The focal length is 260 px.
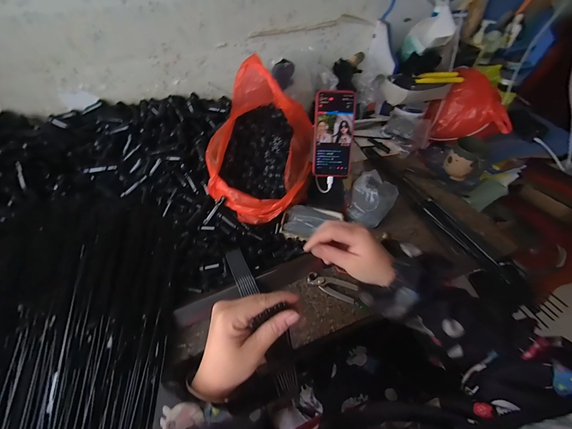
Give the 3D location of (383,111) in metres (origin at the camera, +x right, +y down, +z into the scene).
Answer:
(0.314, -0.332, 0.833)

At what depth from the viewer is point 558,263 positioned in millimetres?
1180

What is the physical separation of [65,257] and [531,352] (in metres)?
0.66

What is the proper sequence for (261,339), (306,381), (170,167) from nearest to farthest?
(261,339) → (170,167) → (306,381)

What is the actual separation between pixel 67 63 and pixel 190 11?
11.42 inches

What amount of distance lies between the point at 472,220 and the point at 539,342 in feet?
1.26

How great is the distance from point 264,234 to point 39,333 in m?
0.37

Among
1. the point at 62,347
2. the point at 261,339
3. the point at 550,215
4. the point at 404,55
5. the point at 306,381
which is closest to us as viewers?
the point at 261,339

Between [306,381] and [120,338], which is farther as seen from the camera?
[306,381]

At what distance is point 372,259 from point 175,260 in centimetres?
35.9

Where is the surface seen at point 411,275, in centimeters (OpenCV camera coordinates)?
(14.2, 6.9, 29.3)

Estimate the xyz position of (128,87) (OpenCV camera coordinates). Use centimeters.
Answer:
(-38.8, -31.4, 63.7)

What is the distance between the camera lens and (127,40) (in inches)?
22.70

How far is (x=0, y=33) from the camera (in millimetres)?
492

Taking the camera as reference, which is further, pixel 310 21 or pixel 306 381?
pixel 306 381

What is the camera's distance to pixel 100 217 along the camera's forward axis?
1.621 feet

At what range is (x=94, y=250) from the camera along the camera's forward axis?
0.44 m

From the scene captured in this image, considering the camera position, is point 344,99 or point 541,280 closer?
point 344,99

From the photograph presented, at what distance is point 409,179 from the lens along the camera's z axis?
67.2 cm

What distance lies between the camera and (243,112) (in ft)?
1.81

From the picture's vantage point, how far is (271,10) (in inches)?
24.77

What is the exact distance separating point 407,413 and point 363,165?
49.5 cm

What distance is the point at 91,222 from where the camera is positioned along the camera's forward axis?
18.70 inches
